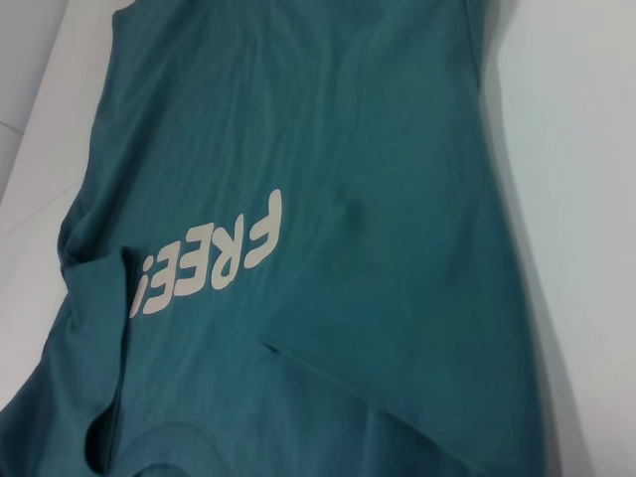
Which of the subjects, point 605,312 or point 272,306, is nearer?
point 605,312

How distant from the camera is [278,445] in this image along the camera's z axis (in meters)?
0.295

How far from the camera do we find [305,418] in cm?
28.8

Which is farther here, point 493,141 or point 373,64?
point 373,64

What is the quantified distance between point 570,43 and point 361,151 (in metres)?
0.115

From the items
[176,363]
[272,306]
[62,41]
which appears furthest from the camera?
[62,41]

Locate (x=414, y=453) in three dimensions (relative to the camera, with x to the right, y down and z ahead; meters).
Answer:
(0.037, 0.085, 0.243)

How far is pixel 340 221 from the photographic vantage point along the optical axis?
0.321 m

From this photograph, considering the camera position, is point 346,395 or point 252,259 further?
point 252,259

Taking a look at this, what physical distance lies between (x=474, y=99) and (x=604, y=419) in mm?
150

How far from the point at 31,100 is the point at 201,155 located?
700 mm

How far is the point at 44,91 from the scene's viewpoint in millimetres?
979

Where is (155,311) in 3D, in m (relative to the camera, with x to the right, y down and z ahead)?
(-0.121, 0.051, 0.437)

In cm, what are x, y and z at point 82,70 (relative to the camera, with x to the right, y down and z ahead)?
(-33.7, -24.0, 85.1)

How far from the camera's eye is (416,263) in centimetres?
27.3

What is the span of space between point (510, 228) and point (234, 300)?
180 millimetres

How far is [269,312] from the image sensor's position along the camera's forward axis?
0.334 metres

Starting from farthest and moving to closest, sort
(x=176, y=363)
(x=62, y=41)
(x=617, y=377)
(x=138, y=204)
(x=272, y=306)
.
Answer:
(x=62, y=41) > (x=138, y=204) > (x=176, y=363) > (x=272, y=306) > (x=617, y=377)

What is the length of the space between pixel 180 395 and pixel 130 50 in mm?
477

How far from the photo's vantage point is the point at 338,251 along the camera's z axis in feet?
1.025

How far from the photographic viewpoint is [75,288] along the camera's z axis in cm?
51.1

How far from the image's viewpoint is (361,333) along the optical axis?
27.9cm

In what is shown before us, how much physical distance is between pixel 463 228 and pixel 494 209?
0.015 m
